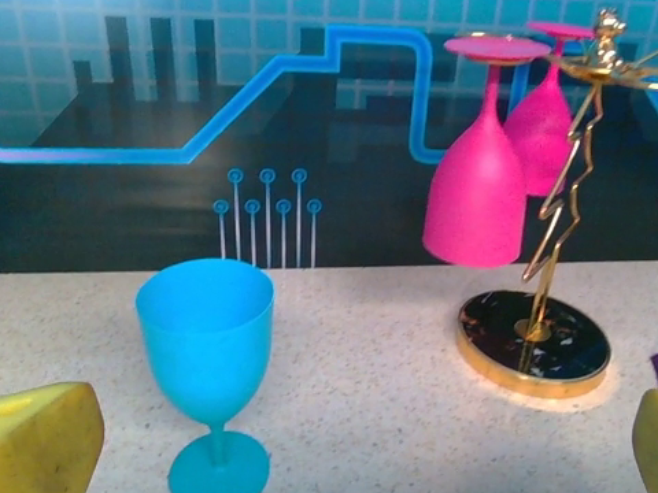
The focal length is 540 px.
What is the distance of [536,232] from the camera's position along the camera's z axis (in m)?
0.70

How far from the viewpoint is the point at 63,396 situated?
89 mm

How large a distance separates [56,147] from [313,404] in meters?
0.40

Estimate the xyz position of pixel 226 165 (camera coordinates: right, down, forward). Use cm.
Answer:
(-11.7, -9.5, 62.1)

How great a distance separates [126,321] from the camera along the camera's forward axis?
0.58 metres

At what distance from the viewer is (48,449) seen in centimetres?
8.5

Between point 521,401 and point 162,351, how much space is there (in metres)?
0.34

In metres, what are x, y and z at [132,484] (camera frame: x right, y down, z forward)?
(-0.146, 0.177, 0.413)

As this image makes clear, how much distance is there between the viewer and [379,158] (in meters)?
0.63

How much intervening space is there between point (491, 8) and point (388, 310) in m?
0.35

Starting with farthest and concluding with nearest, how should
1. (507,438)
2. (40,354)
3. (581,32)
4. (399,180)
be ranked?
1. (399,180)
2. (40,354)
3. (581,32)
4. (507,438)

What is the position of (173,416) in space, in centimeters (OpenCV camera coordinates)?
(-13.2, 14.5, 47.0)

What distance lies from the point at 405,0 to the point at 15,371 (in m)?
0.53

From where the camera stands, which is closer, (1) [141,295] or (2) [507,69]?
(1) [141,295]

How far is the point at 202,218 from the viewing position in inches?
25.58

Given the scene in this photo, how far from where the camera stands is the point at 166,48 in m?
0.56

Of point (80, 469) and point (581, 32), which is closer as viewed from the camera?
point (80, 469)

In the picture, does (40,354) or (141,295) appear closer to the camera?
(141,295)

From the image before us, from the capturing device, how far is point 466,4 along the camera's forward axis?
21.81 inches

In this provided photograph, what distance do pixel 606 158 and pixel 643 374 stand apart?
0.28 meters

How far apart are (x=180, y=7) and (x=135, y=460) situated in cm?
42.4

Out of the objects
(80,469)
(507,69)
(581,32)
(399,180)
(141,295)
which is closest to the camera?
(80,469)

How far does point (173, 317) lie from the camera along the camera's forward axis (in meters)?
0.36
